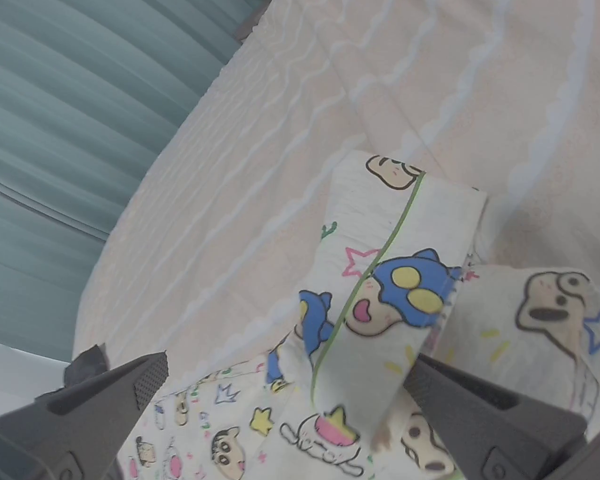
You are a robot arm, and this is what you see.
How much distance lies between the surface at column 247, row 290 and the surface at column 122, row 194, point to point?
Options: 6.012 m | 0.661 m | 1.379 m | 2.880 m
1.379 m
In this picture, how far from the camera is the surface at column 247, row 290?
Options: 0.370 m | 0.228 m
0.228 m
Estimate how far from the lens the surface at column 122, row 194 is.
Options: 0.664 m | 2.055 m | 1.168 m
1.168 m
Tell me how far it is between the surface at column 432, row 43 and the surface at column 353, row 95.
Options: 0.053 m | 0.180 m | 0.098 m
0.098 m
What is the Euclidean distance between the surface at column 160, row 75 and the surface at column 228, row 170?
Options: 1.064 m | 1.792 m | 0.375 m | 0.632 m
1.064 m
